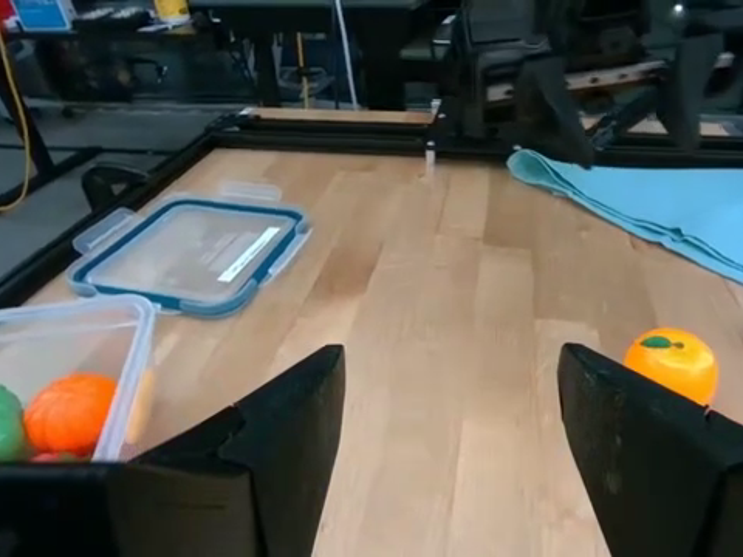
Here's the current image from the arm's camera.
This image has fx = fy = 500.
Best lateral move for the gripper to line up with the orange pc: left.
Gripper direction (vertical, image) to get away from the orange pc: up.
